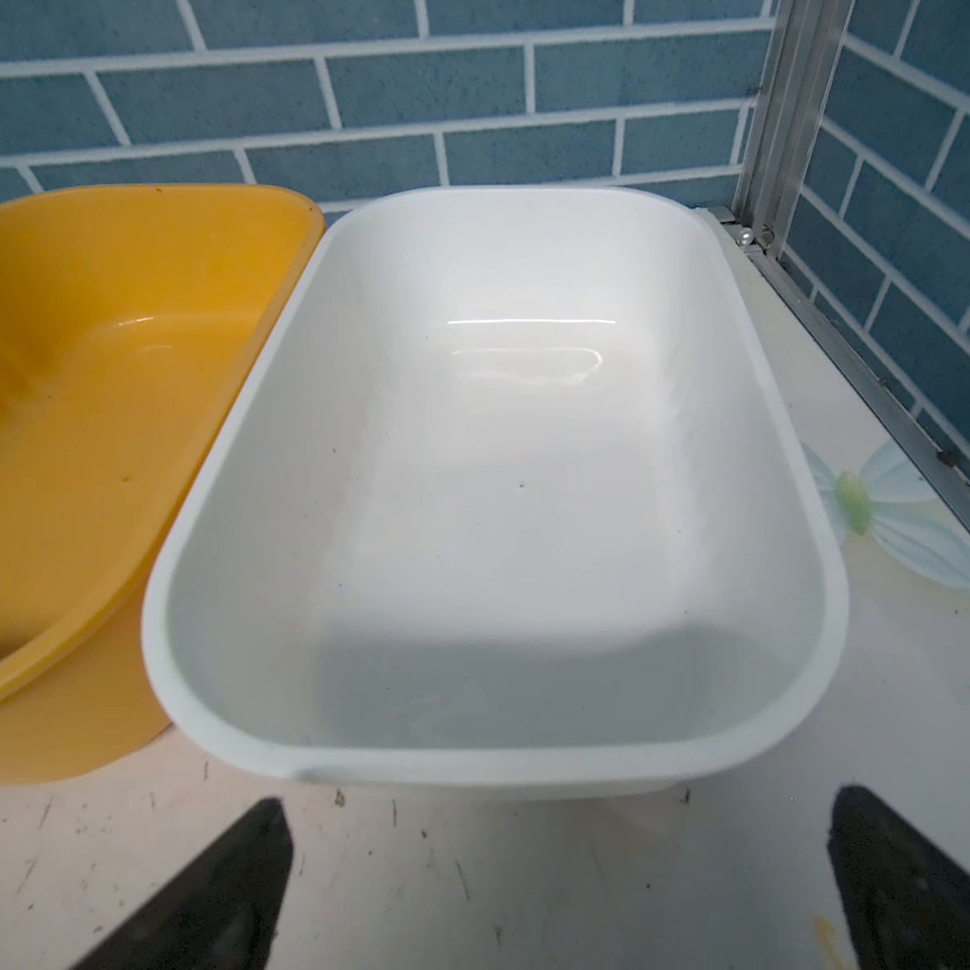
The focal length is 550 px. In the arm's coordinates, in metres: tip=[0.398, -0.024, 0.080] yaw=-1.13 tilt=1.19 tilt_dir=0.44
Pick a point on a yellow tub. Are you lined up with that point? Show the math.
Yellow tub: at (16, 378)
Spot straight below the gripper: (551, 892)
Offset right in the image ≈ -0.245 m
Offset up in the image ≈ 0.188 m
Image right, in the arm's axes = (cos(yaw), sin(yaw)) = (cos(-1.13), sin(-1.13)) = (0.427, -0.904)
Image up, in the arm's axes = (-sin(yaw), cos(yaw)) = (0.904, 0.427)
Move = offset right × image right + offset up × image up = -0.245 × (0.427, -0.904) + 0.188 × (0.904, 0.427) = (0.065, 0.302) m
Target = tip + move = (0.398, -0.024) + (0.065, 0.302) = (0.463, 0.278) m
Length of the move = √(0.065² + 0.302²) = 0.309 m
Lined up (within 0.02 m)? 0.309 ≥ 0.02, so no
